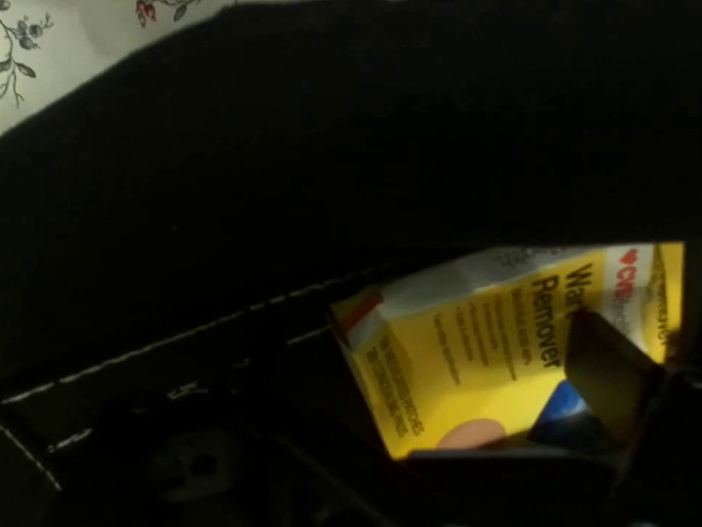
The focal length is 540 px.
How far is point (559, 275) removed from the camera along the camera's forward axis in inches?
5.93

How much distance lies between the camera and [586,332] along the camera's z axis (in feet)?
0.501

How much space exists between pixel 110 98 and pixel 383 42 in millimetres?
55

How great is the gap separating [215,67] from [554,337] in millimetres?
119

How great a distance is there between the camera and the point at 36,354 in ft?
0.403

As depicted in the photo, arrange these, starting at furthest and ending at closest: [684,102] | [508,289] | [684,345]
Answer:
1. [684,345]
2. [508,289]
3. [684,102]

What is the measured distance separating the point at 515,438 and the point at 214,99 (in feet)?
0.440

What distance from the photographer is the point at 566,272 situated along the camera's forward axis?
151 mm

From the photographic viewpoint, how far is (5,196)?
0.348 feet

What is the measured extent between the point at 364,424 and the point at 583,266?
0.275ft

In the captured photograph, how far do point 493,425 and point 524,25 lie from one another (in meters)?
0.117

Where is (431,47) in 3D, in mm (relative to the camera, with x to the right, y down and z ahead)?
(14, -38, 95)

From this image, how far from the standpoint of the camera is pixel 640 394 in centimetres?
12.9

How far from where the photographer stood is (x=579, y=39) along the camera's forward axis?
0.092m

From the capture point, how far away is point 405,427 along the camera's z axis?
155mm

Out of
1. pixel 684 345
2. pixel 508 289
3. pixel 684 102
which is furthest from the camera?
pixel 684 345

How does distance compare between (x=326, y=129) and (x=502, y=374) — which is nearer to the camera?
(x=326, y=129)

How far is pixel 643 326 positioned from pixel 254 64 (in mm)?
135

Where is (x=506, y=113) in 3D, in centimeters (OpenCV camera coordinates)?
(2.7, -2.6, 9.4)

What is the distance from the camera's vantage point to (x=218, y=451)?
0.112 metres

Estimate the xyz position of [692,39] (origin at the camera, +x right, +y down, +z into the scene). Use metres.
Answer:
(0.056, -0.037, 0.090)

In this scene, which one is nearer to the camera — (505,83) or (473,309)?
(505,83)

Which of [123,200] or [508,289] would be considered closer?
[123,200]
